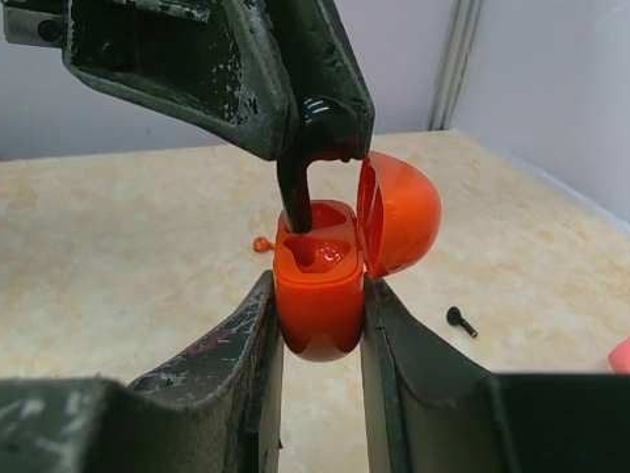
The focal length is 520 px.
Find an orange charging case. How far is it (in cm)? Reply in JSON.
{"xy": [391, 229], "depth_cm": 10.8}
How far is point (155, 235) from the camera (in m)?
0.518
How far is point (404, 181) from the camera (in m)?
0.119
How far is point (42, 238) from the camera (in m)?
0.491
